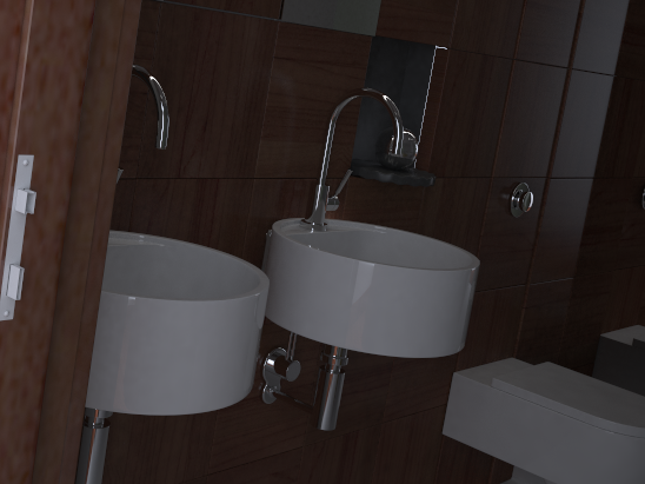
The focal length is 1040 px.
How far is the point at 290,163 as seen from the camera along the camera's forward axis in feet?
7.12

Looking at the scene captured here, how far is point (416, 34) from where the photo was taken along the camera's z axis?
2.41 meters

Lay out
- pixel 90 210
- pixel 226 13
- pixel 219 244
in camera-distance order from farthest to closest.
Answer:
pixel 219 244, pixel 226 13, pixel 90 210

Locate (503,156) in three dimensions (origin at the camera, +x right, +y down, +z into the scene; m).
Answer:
(0.48, -0.23, 2.85)

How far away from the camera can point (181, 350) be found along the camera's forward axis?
1.45 m

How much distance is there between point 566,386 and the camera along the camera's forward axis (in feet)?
9.50

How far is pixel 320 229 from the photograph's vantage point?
218 centimetres

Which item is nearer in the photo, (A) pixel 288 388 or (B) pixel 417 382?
(A) pixel 288 388

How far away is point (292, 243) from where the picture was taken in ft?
6.49

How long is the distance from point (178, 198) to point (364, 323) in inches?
16.2

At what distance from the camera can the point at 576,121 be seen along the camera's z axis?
3.12m

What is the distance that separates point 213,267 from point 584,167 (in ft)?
5.83

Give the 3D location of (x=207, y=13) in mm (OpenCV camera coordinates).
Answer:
(-209, -417, 1877)

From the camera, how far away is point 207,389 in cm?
150

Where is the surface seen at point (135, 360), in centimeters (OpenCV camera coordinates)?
(-26, 16, 143)

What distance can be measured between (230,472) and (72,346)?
1.39 m

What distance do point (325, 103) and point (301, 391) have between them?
0.66 m

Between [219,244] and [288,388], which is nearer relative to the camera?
[219,244]

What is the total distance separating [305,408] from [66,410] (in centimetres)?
131

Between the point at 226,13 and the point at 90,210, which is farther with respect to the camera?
the point at 226,13

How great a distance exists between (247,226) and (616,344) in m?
1.61

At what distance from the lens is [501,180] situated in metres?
2.88

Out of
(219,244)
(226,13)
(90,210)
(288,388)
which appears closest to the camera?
(90,210)
